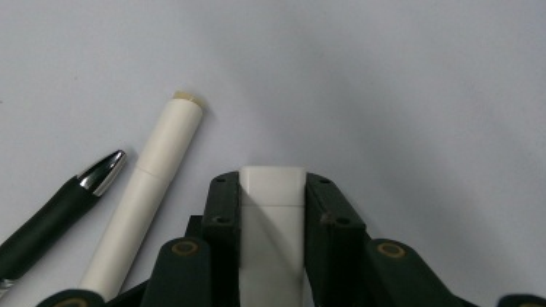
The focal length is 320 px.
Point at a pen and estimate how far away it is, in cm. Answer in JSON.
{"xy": [40, 233], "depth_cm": 10.2}
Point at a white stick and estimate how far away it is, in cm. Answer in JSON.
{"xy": [144, 197], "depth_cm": 10.3}
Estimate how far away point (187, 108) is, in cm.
10.3
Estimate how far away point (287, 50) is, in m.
0.12
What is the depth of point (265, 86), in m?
0.11
